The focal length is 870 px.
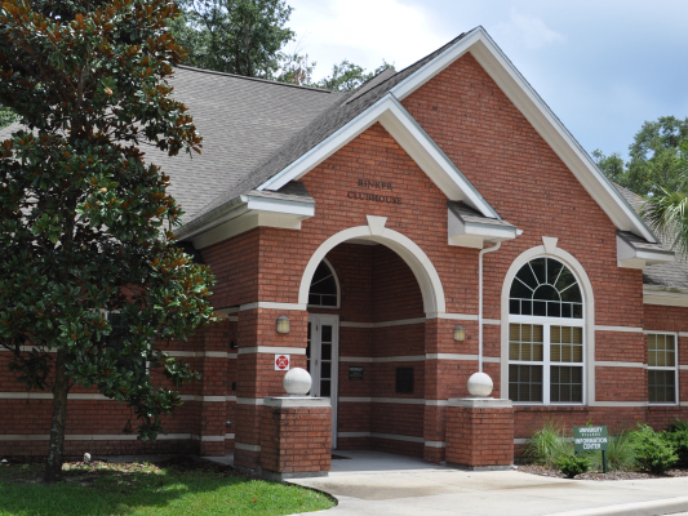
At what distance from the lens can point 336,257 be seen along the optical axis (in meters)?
16.9

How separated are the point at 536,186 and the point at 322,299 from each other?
465 cm

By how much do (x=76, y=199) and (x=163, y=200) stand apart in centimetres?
116

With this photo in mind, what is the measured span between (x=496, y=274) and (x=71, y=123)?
7.72 m

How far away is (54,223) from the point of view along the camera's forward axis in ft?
36.4

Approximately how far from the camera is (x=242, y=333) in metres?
13.7

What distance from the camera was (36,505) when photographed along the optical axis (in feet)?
33.3

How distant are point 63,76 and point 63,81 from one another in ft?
0.27

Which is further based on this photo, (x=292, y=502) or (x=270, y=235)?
(x=270, y=235)

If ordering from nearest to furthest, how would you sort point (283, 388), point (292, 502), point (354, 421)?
point (292, 502) → point (283, 388) → point (354, 421)

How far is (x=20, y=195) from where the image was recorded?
1156 cm

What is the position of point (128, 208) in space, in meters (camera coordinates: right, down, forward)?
(-2.76, -0.64, 11.34)

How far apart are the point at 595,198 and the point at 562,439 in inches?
191

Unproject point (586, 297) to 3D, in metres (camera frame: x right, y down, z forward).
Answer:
(4.67, 0.76, 16.61)

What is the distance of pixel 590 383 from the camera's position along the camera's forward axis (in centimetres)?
1645

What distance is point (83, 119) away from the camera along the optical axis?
1209 centimetres

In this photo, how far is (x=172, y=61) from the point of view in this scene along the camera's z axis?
12.4 m

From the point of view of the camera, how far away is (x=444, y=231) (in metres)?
14.8

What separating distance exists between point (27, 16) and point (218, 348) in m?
6.44

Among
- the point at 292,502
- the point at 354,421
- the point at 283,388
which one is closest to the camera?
the point at 292,502

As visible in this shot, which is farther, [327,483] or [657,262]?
[657,262]

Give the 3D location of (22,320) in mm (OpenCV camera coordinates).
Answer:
(-3965, 774, 10994)

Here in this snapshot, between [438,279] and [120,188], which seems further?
[438,279]
